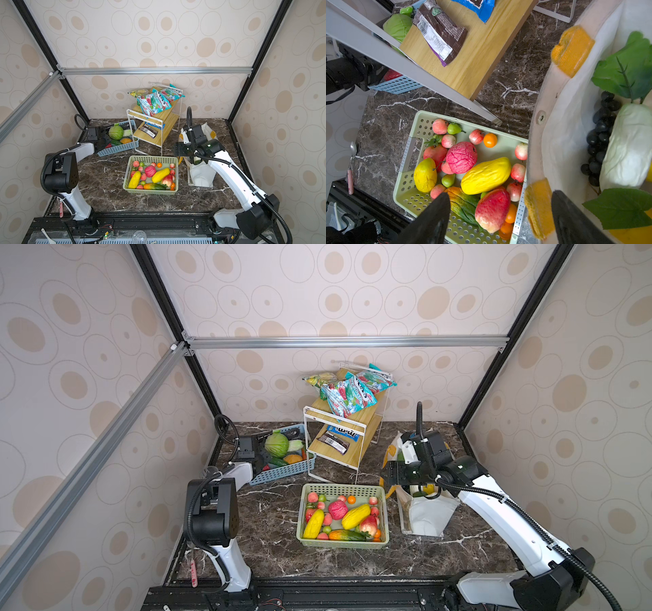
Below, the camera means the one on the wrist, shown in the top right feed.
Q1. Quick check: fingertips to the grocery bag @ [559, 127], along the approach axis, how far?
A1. 3.5 in

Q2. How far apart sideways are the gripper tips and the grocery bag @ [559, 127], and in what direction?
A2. 3.0 in to the right

